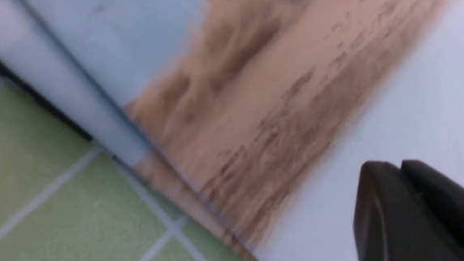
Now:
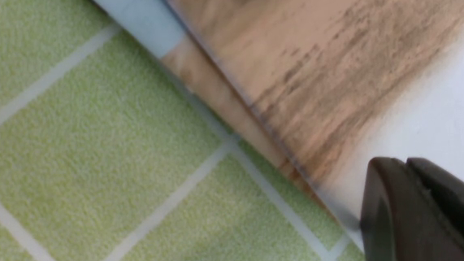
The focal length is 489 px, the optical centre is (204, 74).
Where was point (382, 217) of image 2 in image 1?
on the gripper
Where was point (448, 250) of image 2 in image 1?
on the gripper
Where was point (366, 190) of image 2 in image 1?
on the gripper
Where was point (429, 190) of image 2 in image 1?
on the gripper
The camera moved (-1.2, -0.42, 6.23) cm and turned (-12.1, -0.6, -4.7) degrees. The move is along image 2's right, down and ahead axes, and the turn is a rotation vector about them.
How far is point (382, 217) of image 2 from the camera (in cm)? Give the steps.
In image 1: it moves with the camera, so can't triangulate
Depth ~ 9.7 cm
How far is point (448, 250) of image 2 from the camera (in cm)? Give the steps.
In image 1: it moves with the camera, so can't triangulate
Depth ~ 7.5 cm
